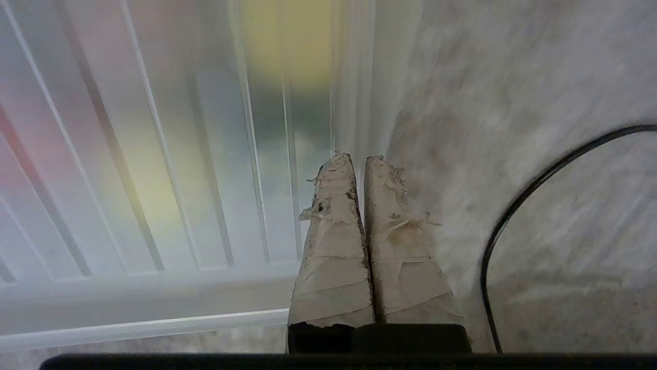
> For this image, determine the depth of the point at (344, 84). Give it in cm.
About 21.3 cm.
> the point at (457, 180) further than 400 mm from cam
No.
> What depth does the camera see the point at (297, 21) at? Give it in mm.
About 191 mm.
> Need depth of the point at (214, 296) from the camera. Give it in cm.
About 27.3 cm.
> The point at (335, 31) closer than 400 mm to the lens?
Yes.
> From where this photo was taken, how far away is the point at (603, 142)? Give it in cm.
About 29.4 cm.
